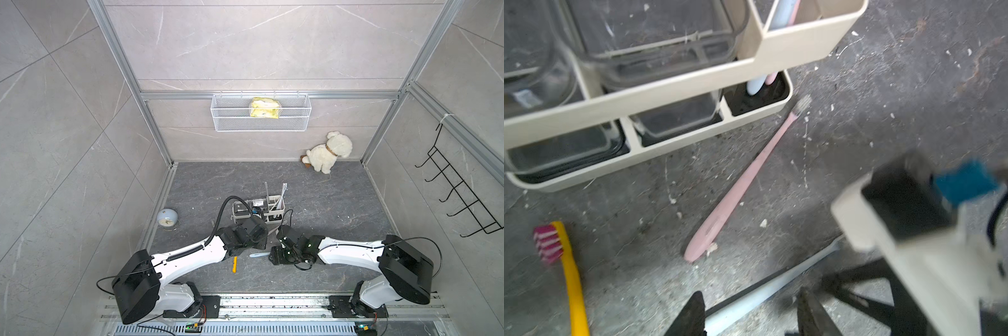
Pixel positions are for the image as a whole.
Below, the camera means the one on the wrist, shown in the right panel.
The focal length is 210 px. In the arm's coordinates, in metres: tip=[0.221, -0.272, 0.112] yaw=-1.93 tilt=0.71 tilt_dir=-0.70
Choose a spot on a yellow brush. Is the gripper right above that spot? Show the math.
Yellow brush: pixel (574, 284)
Spot straight below the gripper: (721, 266)
Gap right in the picture ≈ -0.106 m
Gap up in the picture ≈ -0.007 m
Picture right, in the arm's axes = (cos(yaw), sin(yaw)) = (cos(-1.93), sin(-1.93)) = (-0.352, -0.936)
Picture up, in the arm's axes = (-sin(yaw), cos(yaw)) = (0.936, -0.352)
Move = gap right × picture right + gap up × picture up = -0.106 × (-0.352, -0.936) + (-0.007) × (0.936, -0.352) = (0.031, 0.102) m
Target = tip + move = (0.221, -0.272) + (0.031, 0.102) = (0.252, -0.170) m
Length of the move = √(0.031² + 0.102²) = 0.107 m
Lined up (within 0.02 m)? 0.107 ≥ 0.02, so no
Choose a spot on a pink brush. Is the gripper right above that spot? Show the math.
Pink brush: pixel (745, 179)
Spot straight below the gripper: (721, 266)
Gap right in the picture ≈ 0.021 m
Gap up in the picture ≈ 0.073 m
Picture right, in the arm's axes = (cos(yaw), sin(yaw)) = (cos(-1.93), sin(-1.93)) = (-0.352, -0.936)
Picture up, in the arm's axes = (-sin(yaw), cos(yaw)) = (0.936, -0.352)
Move = gap right × picture right + gap up × picture up = 0.021 × (-0.352, -0.936) + 0.073 × (0.936, -0.352) = (0.061, -0.045) m
Target = tip + move = (0.221, -0.272) + (0.061, -0.045) = (0.282, -0.317) m
Length of the move = √(0.061² + (-0.045)²) = 0.076 m
Lined up (within 0.02 m)? 0.076 ≥ 0.02, so no
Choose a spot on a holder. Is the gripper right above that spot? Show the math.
Holder: pixel (795, 47)
Spot straight below the gripper: (721, 266)
Gap right in the picture ≈ 0.021 m
Gap up in the picture ≈ 0.120 m
Picture right, in the arm's axes = (cos(yaw), sin(yaw)) = (cos(-1.93), sin(-1.93)) = (-0.352, -0.936)
Picture up, in the arm's axes = (-sin(yaw), cos(yaw)) = (0.936, -0.352)
Move = gap right × picture right + gap up × picture up = 0.021 × (-0.352, -0.936) + 0.120 × (0.936, -0.352) = (0.105, -0.062) m
Target = tip + move = (0.221, -0.272) + (0.105, -0.062) = (0.326, -0.334) m
Length of the move = √(0.105² + (-0.062)²) = 0.122 m
Lined up (within 0.02 m)? 0.122 ≥ 0.02, so no
